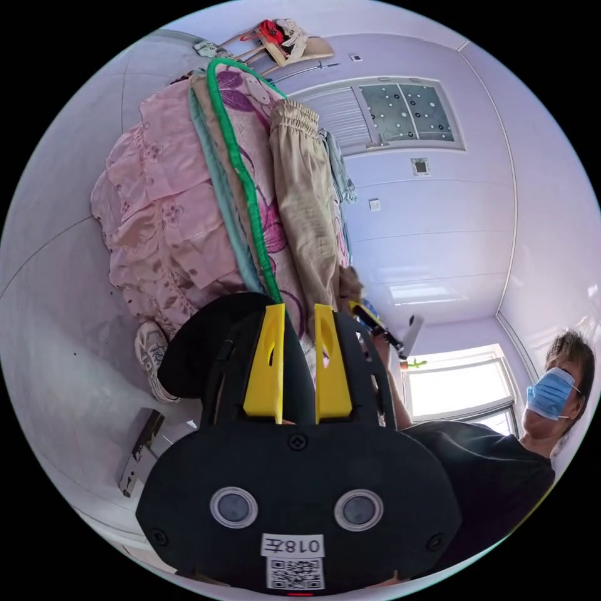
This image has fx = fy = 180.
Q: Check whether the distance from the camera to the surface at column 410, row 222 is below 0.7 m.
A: No.
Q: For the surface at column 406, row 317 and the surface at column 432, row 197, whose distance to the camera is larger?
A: The surface at column 406, row 317.
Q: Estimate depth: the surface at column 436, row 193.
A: 1.34 m.
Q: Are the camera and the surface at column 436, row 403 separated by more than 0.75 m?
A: Yes.
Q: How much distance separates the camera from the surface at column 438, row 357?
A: 1.93 m.
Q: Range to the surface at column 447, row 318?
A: 2.18 m.
